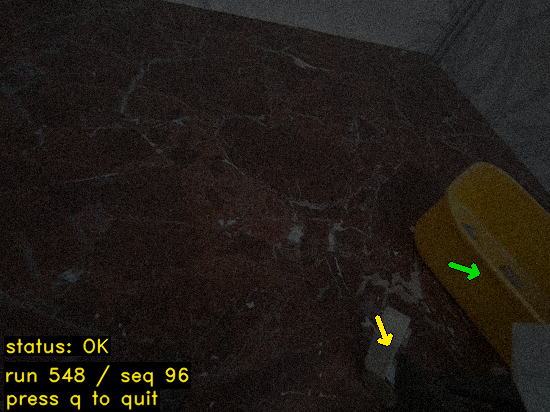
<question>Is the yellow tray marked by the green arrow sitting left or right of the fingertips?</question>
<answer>right</answer>
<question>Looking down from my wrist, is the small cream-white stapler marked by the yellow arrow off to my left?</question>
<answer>no</answer>
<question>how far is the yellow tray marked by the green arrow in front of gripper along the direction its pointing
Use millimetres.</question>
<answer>~124 millimeters</answer>
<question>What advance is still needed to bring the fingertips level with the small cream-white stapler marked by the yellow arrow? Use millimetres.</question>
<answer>~52 millimeters</answer>
